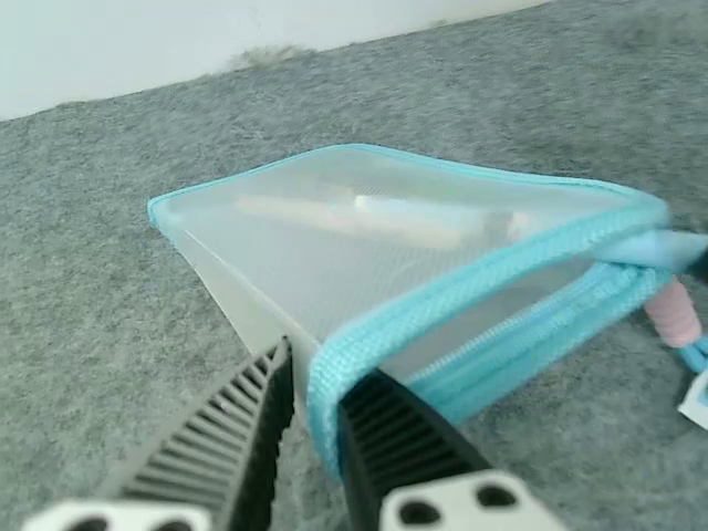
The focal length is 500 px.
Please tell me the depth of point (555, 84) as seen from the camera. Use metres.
0.321 metres
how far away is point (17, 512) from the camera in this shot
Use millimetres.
183 millimetres
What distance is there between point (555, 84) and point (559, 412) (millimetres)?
227 millimetres
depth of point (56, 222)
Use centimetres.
28.3 centimetres
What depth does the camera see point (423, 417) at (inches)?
3.7 inches
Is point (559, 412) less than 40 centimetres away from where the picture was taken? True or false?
True
